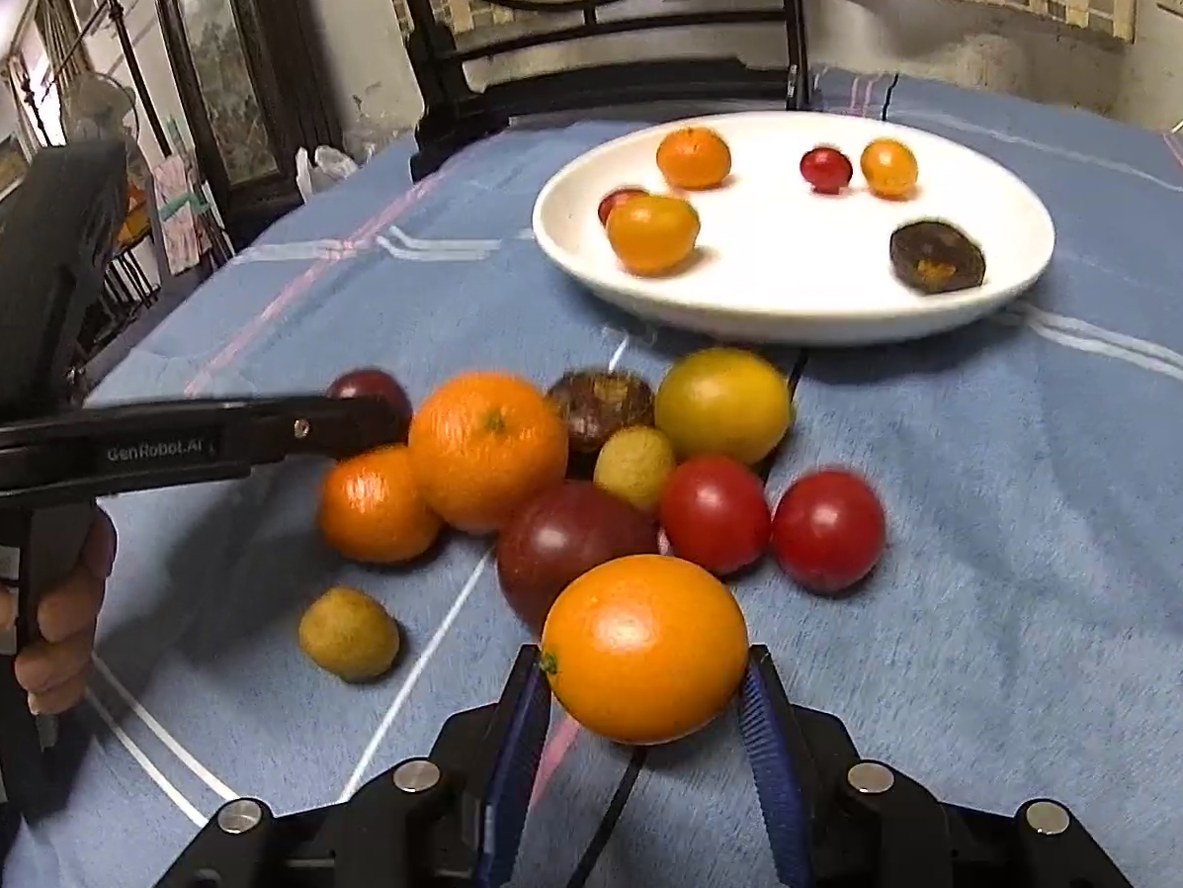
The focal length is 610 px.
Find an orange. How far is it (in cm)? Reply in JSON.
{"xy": [644, 640], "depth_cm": 10.3}
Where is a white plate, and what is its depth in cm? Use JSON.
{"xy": [793, 265], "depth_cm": 25.9}
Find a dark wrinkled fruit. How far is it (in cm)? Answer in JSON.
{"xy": [936, 256], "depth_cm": 21.3}
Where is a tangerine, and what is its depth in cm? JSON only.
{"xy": [376, 515], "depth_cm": 16.8}
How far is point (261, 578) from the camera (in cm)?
19.4
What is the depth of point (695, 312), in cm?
20.5
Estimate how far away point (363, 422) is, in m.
0.181
